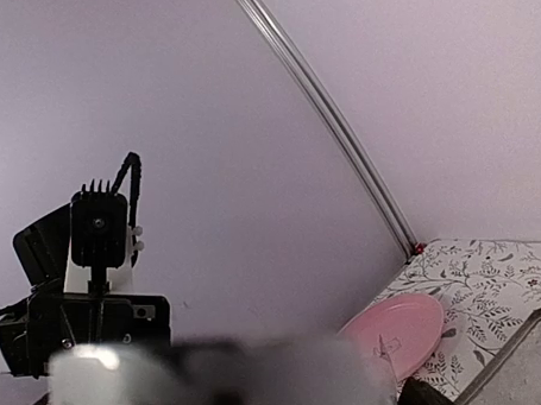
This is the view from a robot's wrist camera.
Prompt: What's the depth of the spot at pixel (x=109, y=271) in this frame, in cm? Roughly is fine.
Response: around 25 centimeters

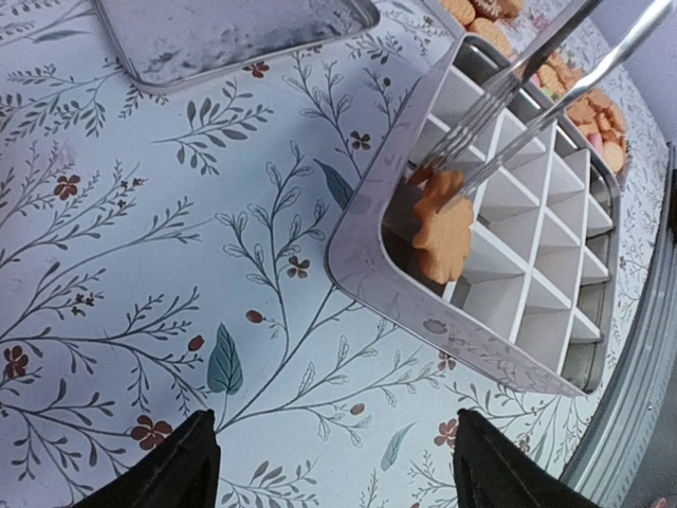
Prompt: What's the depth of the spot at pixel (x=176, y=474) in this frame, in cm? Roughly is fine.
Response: around 6 centimeters

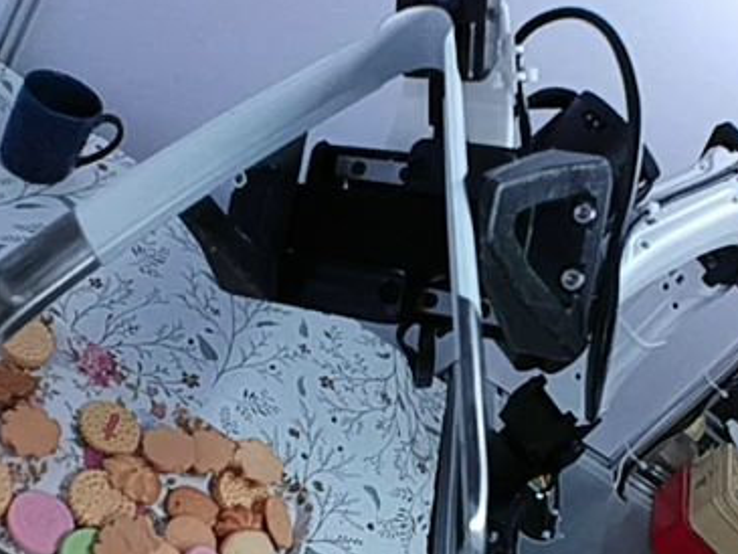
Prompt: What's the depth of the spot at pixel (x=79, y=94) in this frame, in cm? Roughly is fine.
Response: around 67 centimeters

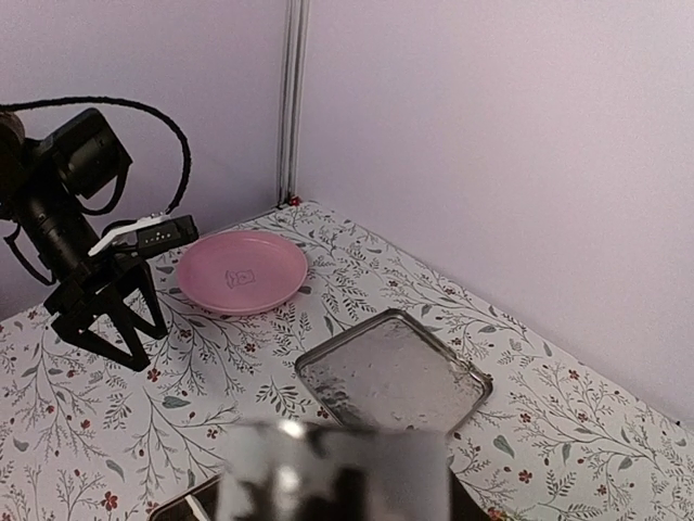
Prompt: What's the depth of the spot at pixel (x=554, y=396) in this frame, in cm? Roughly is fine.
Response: around 41 centimeters

